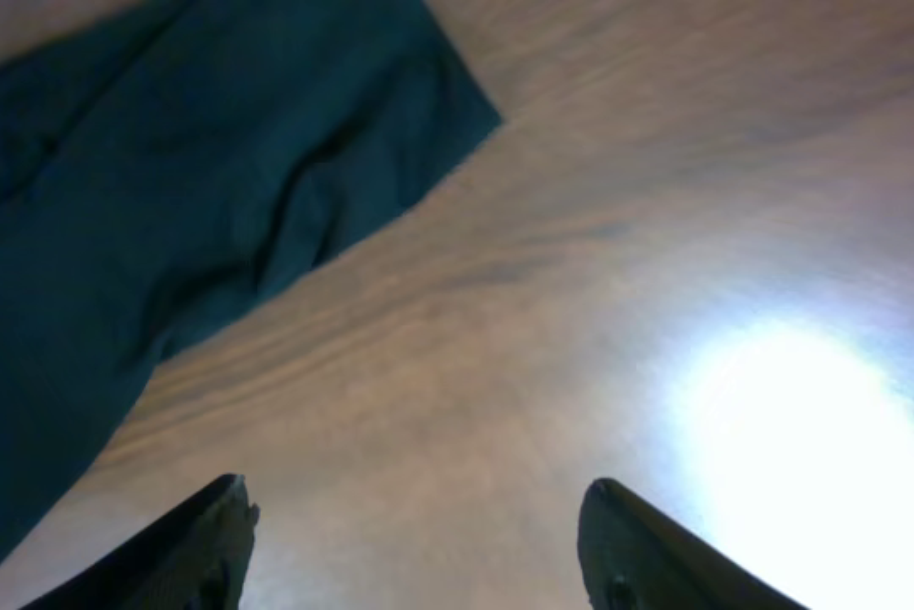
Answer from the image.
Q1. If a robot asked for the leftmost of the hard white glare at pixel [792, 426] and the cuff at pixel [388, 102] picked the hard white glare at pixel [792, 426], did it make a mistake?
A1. yes

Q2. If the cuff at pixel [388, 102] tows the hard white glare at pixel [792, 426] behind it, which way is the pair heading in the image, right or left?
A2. left

